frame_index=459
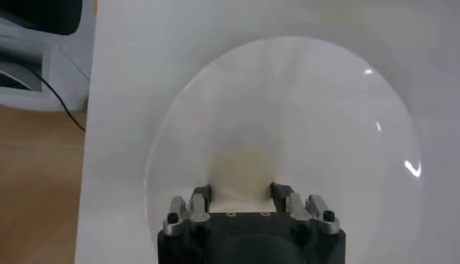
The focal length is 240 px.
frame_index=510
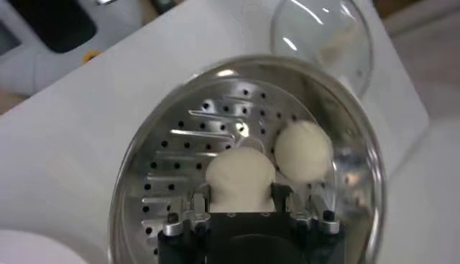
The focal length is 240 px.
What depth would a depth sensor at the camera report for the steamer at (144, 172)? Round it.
10 in

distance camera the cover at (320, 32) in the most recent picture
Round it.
21 in

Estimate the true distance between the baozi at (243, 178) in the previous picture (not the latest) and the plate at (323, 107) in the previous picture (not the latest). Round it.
5 in

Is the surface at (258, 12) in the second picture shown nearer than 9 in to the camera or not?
no

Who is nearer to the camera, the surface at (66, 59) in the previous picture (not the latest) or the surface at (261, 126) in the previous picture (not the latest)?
the surface at (261, 126) in the previous picture (not the latest)

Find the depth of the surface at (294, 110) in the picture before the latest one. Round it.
10 in

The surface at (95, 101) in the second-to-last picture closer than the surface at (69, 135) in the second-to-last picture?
yes

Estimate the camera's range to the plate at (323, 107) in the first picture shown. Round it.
10 in

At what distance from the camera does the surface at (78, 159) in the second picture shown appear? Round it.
14 in

